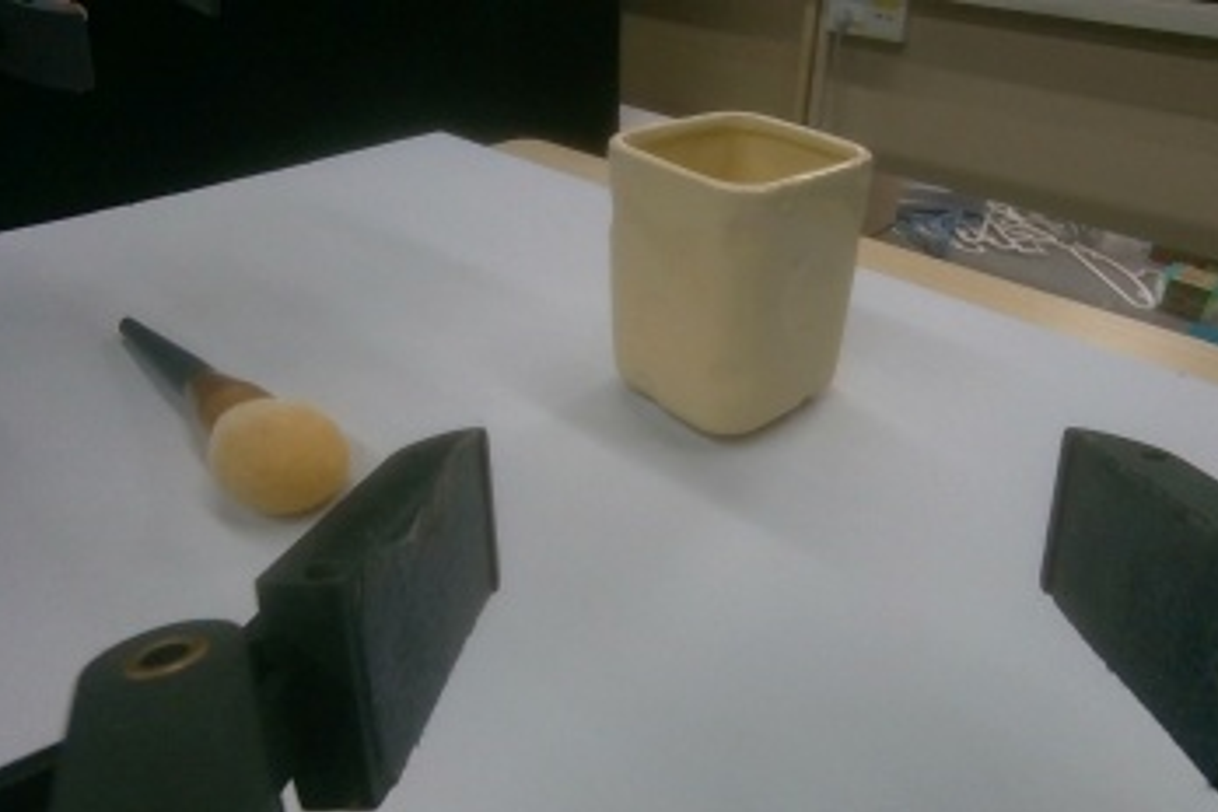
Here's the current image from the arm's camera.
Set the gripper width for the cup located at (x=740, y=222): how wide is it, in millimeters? Around 96 mm, I'd say.
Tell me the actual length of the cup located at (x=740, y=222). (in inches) That's around 5.4 in.
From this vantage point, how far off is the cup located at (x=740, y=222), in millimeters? I'd estimate 259 mm.
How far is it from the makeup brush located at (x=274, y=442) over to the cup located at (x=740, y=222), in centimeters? Estimated: 17.8 cm.
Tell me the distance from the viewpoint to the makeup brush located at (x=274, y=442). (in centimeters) Roughly 26.4 cm.
